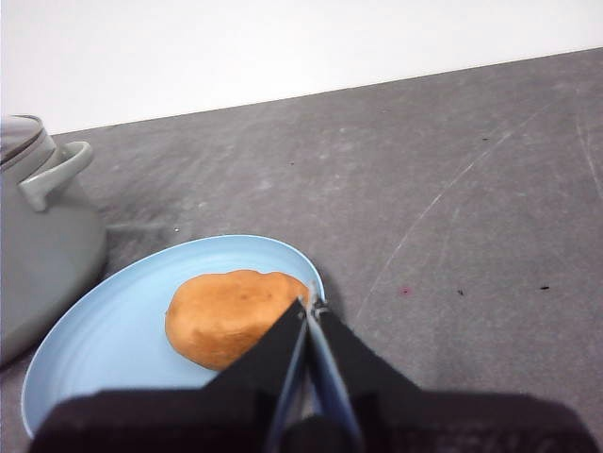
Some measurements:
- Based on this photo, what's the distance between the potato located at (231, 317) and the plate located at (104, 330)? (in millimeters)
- 139mm
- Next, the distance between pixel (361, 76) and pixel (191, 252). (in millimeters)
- 490mm
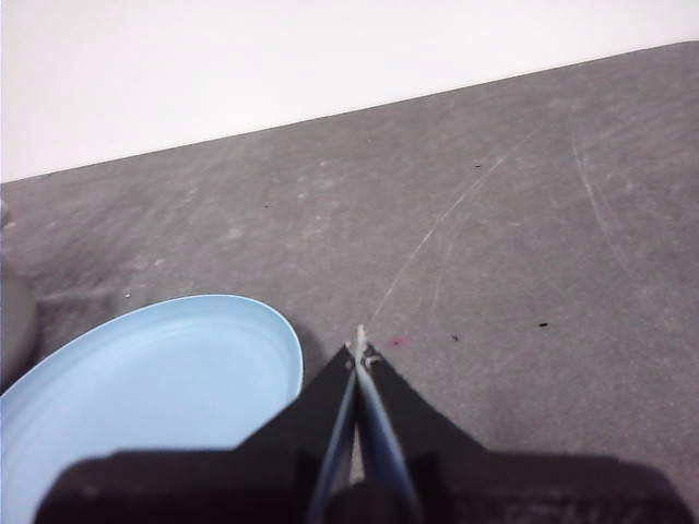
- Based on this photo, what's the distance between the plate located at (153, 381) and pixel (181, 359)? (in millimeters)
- 22mm
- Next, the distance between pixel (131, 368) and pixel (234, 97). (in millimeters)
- 519mm
